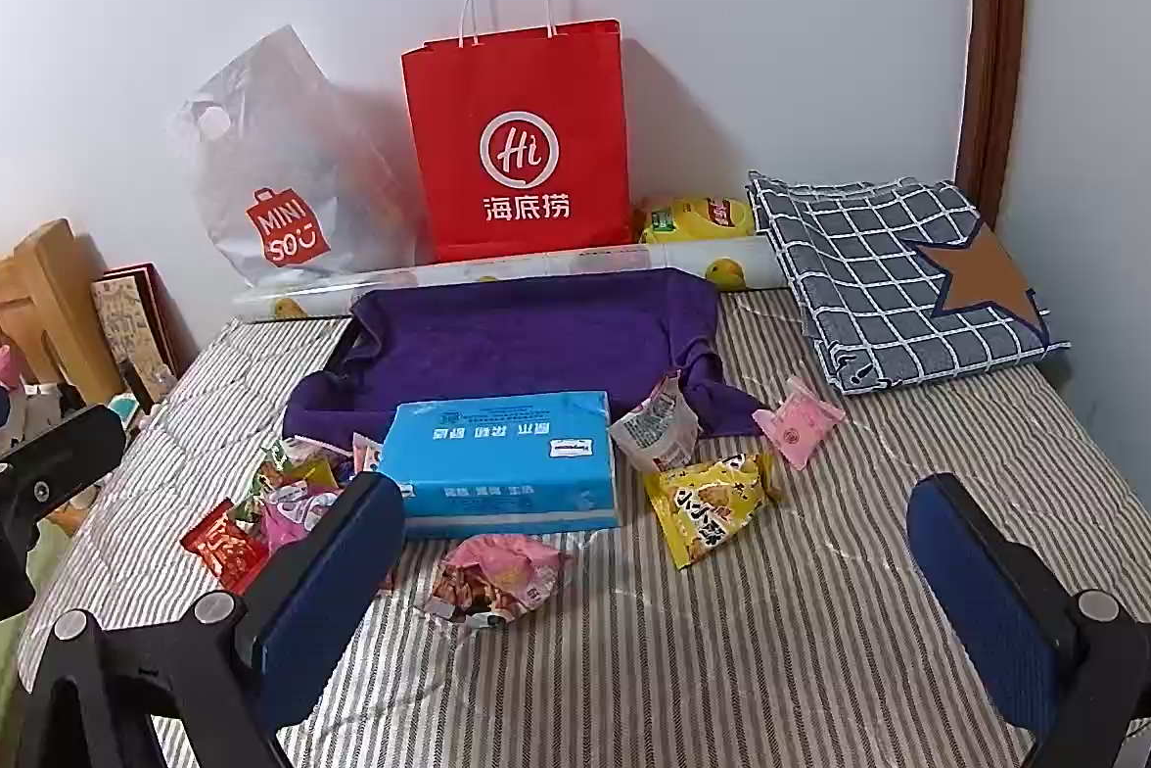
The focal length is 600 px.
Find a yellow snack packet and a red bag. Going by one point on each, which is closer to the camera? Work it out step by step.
Yellow snack packet: at (708, 503), depth ~ 35.6 cm
Red bag: at (518, 118), depth ~ 58.3 cm
Comparison: 35.6 < 58.3
Closer: yellow snack packet
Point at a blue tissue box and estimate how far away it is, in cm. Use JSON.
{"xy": [523, 462], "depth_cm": 35.3}
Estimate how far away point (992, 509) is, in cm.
36.4
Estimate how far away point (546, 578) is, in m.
0.300
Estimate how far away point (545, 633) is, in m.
0.308
